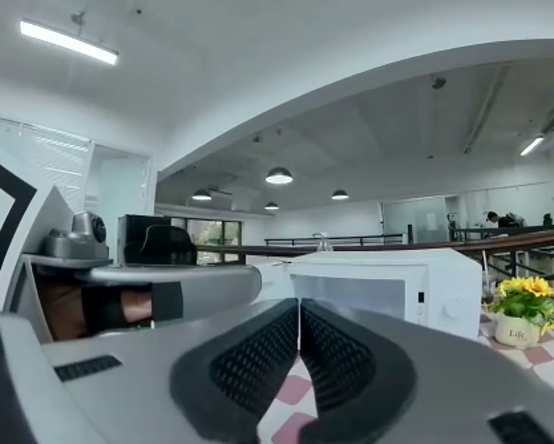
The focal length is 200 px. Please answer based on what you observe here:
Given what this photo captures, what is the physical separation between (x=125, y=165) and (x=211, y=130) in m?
1.861

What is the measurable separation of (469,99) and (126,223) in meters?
5.219

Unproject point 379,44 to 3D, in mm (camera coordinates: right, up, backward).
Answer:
(696, 1259, -1002)

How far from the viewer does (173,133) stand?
3.042 m

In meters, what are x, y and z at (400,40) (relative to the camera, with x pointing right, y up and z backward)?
(0.815, 1.241, -0.902)

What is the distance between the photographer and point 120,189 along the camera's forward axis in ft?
9.389

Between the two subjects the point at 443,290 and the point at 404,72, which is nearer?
the point at 443,290

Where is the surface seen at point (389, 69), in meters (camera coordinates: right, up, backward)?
(0.740, 1.025, -1.005)

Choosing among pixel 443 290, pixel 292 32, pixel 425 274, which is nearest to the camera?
pixel 443 290

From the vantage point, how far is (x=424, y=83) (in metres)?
2.289

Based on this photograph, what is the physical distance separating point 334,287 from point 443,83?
2.848 metres

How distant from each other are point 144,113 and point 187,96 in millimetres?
858

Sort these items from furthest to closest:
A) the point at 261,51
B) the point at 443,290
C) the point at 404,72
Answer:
1. the point at 261,51
2. the point at 404,72
3. the point at 443,290

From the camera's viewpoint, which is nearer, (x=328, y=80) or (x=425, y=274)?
(x=425, y=274)

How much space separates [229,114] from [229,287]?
2302mm

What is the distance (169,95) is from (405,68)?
3706 millimetres

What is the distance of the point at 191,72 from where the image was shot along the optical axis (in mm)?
2653

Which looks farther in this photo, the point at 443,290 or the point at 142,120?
the point at 142,120

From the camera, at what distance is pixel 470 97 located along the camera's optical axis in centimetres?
223.6

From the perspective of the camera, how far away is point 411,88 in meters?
2.477

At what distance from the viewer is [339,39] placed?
120.7 centimetres

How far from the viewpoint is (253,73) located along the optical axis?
1.843m

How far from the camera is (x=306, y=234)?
621.1cm
